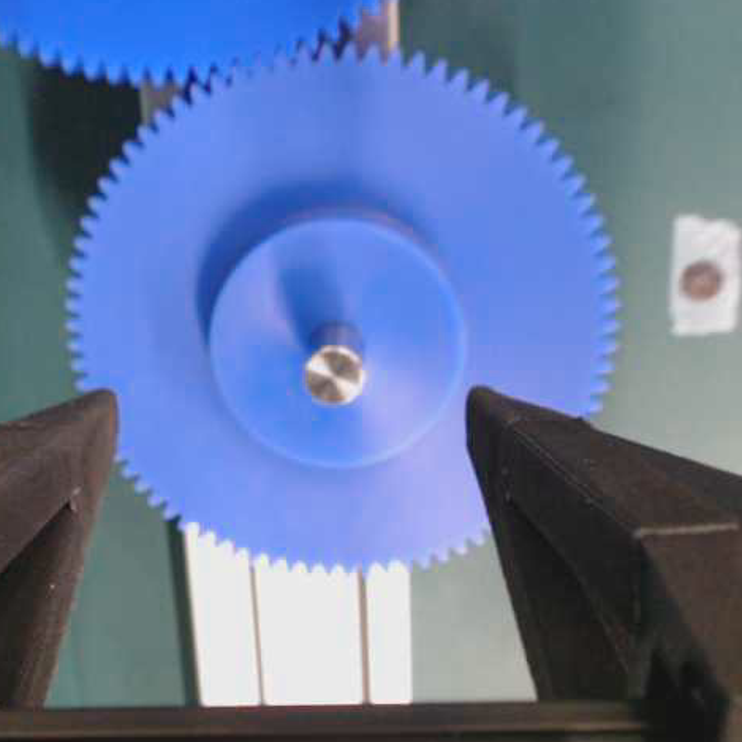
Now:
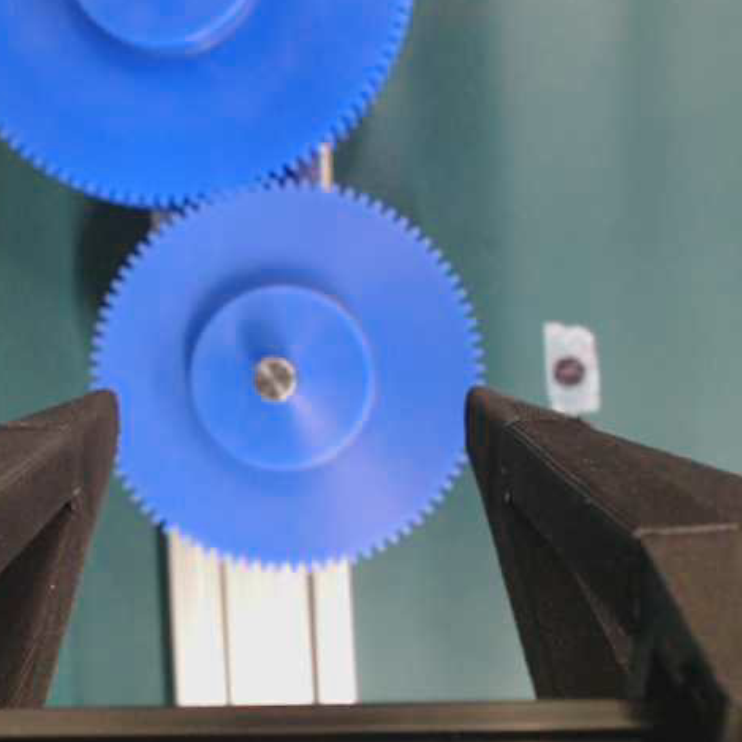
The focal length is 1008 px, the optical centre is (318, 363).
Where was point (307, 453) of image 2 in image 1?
[369, 450]
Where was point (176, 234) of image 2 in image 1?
[178, 133]
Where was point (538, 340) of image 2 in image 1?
[665, 240]
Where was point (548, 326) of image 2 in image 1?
[680, 220]
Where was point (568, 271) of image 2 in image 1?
[714, 145]
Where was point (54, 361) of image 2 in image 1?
[14, 264]
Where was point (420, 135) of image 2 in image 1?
out of view
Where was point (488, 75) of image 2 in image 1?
out of view
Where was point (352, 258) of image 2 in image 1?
[437, 171]
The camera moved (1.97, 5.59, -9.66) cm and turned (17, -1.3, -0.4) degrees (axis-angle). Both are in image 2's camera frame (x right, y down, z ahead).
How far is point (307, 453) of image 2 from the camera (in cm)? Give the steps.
In image 1: (369, 450)
Lens distortion: small
With the camera's turn undone = (369, 450) rotated by (-17, 1.3, 0.4) degrees = (395, 770)
Parallax in y = 770 − 453 = 317 px
Pixels from centre = 770 − 363 = 407 px
Depth = (focal length × move down − pixels from centre × move ahead) / parallax = (1008 × 5.59 − 407 × (-9.66)) / 317 = (5634.72 − (-3931.62)) / 317 = 9566.34 / 317 = 30.2 cm
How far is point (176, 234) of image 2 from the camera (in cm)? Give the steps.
In image 1: (178, 133)
Lens distortion: small
With the camera's turn undone = (178, 133) rotated by (-17, 1.3, 0.4) degrees = (205, 435)
Parallax in y = 435 − 234 = 201 px
Pixels from centre = 435 − 363 = 72 px
Depth = (focal length × move down − pixels from centre × move ahead) / parallax = (1008 × 5.59 − 72 × (-9.66)) / 201 = (5634.72 − (-695.52)) / 201 = 6330.24 / 201 = 31.5 cm
